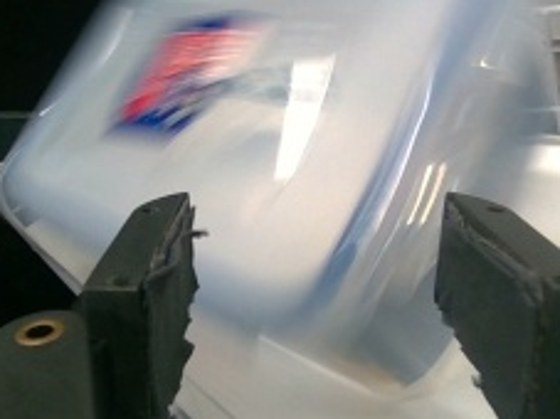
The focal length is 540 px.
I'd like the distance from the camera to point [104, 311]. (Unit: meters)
0.070 meters
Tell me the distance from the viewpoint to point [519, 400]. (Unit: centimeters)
7.5 centimeters
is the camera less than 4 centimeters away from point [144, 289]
No
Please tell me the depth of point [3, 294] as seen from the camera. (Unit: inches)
48.1 inches
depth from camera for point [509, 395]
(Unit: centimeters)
7.8 centimeters
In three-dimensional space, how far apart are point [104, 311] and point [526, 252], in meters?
0.060 meters
